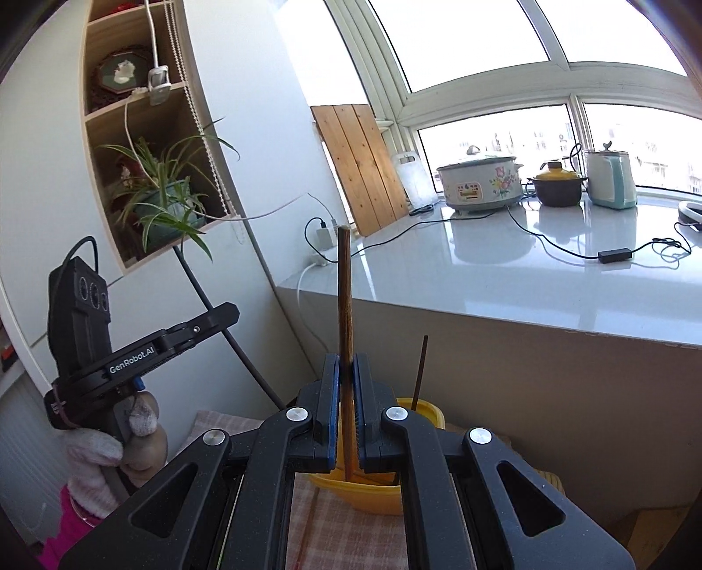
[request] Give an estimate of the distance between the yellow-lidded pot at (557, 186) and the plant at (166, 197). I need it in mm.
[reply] about 886 millimeters
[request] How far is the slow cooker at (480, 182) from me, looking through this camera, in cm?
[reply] about 61.1 centimeters
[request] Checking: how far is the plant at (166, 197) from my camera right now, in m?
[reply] about 0.364 meters
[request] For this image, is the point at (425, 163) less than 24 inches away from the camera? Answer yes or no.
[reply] no
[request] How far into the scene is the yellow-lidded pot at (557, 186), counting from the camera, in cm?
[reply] about 51.3 centimeters
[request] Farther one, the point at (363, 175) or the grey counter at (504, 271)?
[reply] the point at (363, 175)
